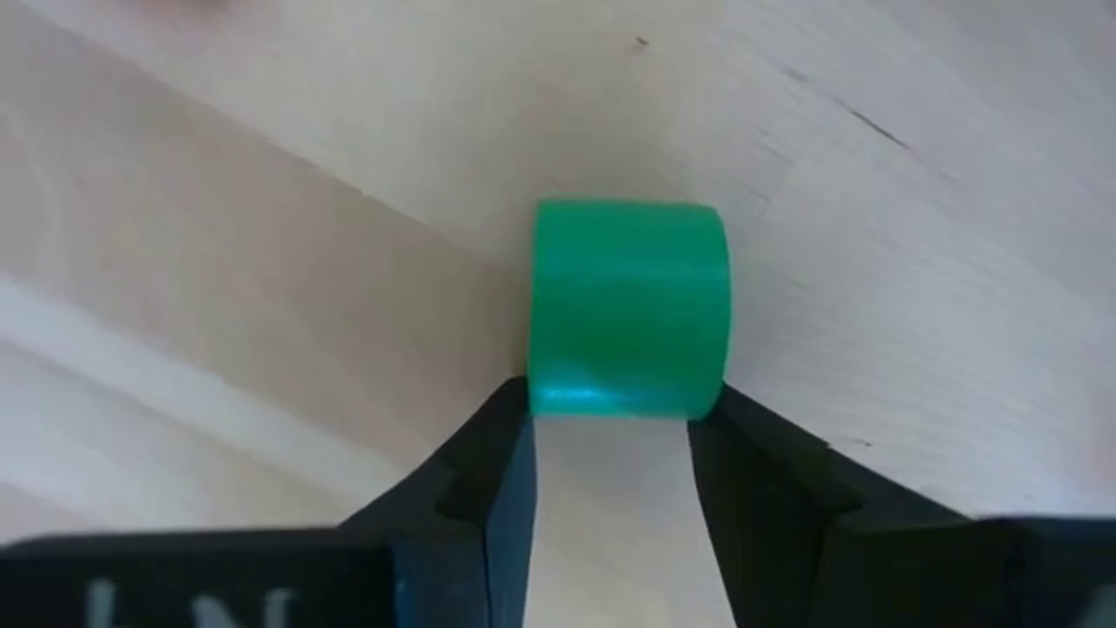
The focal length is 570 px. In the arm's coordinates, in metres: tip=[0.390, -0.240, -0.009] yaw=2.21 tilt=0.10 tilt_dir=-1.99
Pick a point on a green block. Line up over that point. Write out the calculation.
Green block: at (628, 332)
Where the gripper would land: (609, 406)
Offset right in the image ~ 0.001 m
Offset up in the image ~ 0.022 m
Image right, in the arm's axes = (cos(yaw), sin(yaw)) = (cos(2.21), sin(2.21)) = (-0.597, 0.803)
Image up, in the arm's axes = (-sin(yaw), cos(yaw)) = (-0.803, -0.597)
Move = offset right * image right + offset up * image up = 0.001 * (-0.597, 0.803) + 0.022 * (-0.803, -0.597) = (-0.018, -0.012) m
New position = tip + move = (0.390, -0.240) + (-0.018, -0.012) = (0.372, -0.252) m
Distance to move = sqrt((-0.018)**2 + (-0.012)**2) = 0.022 m
Lined up already (within 0.02 m)? 0.022 >= 0.02, so no
